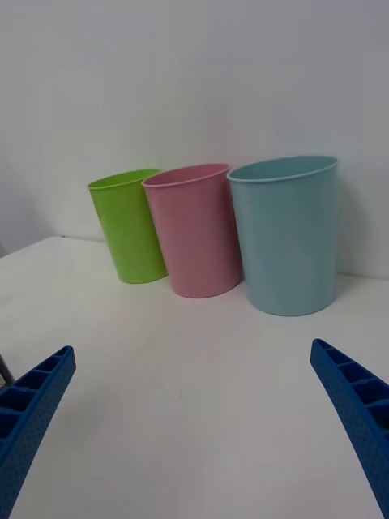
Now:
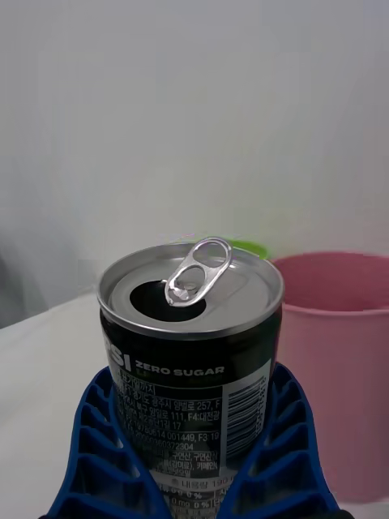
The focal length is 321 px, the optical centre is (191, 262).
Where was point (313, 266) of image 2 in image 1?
[185, 173]
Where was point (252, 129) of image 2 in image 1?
[145, 89]
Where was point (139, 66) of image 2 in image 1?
[65, 44]
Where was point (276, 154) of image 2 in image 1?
[161, 105]
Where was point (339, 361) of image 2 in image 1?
[182, 209]
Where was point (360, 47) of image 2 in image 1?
[193, 36]
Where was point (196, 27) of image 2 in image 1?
[100, 17]
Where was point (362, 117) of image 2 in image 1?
[201, 78]
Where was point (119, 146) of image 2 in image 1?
[58, 106]
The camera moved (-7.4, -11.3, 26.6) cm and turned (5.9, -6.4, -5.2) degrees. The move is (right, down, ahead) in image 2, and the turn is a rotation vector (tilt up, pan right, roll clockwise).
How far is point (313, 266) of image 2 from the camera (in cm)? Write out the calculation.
Match in image 1: (185, 173)
Lens distortion: small
Corrected for the turn = (185, 173) rotated by (-5.9, 6.4, 5.2) degrees = (227, 209)
Shift in x = 227 - 313 = -86 px
Pixels from centre = 227 - 191 = 36 px
Depth = (focal length · move right - pixels from centre · move ahead) / shift = (321 · (-7.4) - 36 · 26.6) / (-86) = (-2375.4 - 957.6) / (-86) = -3333 / (-86) = 38.8 cm
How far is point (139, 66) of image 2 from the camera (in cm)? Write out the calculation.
Match in image 1: (65, 44)
Lens distortion: too large to triangulate
Depth by eye ≈ 53.9 cm
